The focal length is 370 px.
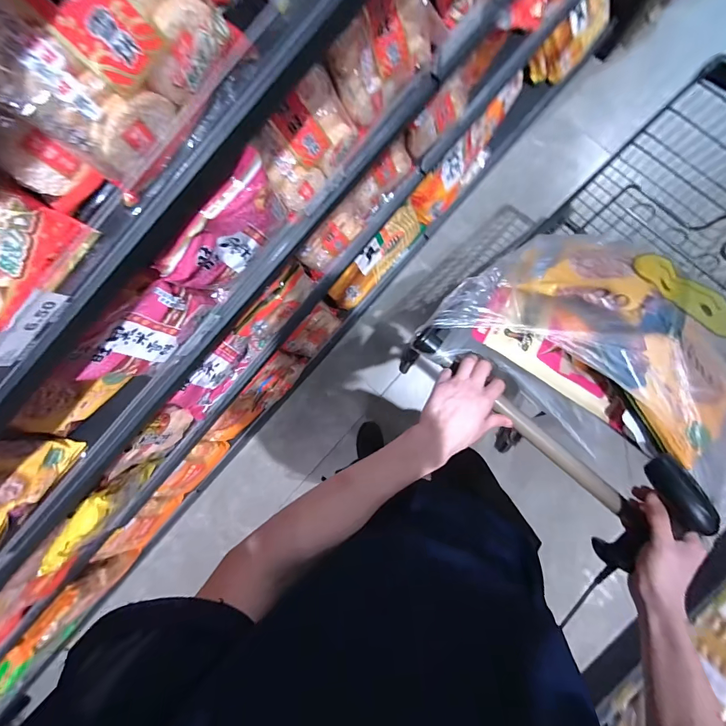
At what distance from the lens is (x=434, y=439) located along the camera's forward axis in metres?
0.435

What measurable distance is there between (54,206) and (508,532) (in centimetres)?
64.3

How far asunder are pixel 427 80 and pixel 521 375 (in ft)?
1.617

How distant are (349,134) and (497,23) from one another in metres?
0.363

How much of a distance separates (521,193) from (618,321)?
1069 millimetres

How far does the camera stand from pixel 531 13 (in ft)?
2.089

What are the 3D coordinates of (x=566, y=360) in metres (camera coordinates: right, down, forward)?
(0.301, -0.004, 0.545)

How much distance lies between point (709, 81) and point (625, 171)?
0.262 meters

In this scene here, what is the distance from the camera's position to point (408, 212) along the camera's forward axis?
114.1cm

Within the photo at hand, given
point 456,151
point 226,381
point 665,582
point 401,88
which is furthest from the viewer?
point 456,151

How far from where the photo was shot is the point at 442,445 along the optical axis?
0.433 metres

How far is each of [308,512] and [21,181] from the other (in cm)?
37.8

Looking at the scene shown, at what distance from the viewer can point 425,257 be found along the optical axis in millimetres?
1425

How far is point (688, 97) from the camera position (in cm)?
71.5

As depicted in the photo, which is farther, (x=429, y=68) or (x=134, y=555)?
(x=134, y=555)

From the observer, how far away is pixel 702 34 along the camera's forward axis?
125.7 centimetres

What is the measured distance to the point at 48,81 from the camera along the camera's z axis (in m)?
0.243

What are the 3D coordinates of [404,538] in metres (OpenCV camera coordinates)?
(0.041, 0.178, 0.373)

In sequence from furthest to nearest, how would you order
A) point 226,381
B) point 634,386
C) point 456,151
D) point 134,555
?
1. point 134,555
2. point 456,151
3. point 226,381
4. point 634,386

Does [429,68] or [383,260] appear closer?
[429,68]

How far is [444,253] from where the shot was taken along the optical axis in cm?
144.9

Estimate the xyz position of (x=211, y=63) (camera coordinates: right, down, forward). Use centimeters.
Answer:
(-12.3, -24.3, 29.9)

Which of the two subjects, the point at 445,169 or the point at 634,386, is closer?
the point at 634,386
